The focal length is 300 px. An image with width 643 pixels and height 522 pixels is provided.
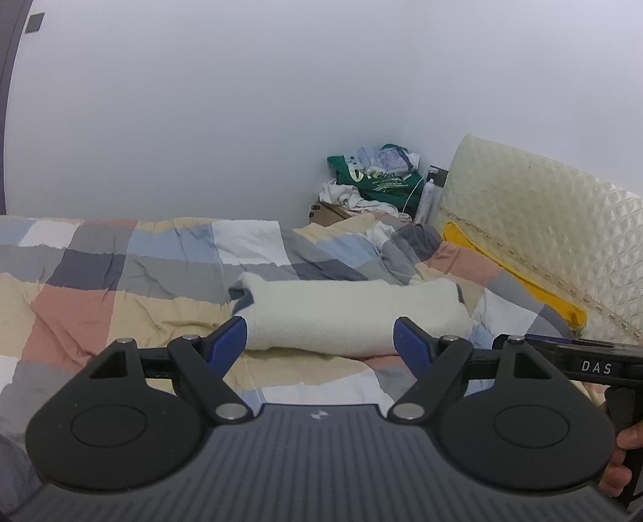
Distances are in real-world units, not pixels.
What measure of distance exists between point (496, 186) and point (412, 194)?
0.543 m

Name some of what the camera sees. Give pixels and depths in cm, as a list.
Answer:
- pale quilted headboard (535,217): 76.2 cm
- patchwork quilt (101,289): 49.4 cm
- folded cream garment (354,317): 53.0 cm

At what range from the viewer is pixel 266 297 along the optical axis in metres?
0.523

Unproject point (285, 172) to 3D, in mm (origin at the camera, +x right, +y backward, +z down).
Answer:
(-180, -1474, -420)

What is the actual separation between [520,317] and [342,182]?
1.089 metres

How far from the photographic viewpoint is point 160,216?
1.275 metres

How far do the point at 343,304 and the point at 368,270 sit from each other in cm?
34.2

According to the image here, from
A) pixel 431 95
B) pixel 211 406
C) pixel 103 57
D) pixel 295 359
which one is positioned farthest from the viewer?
pixel 431 95

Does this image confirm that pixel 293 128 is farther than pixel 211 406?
Yes

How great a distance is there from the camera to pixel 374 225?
1142 mm

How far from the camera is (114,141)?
1020 mm

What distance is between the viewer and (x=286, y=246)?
0.854m

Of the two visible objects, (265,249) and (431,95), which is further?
(431,95)

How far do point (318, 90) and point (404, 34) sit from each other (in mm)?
671

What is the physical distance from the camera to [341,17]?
116.5 cm

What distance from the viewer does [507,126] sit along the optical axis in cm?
101.9

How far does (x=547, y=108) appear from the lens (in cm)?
84.2

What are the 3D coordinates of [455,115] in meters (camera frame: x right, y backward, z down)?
(0.679, -1.251, -0.694)
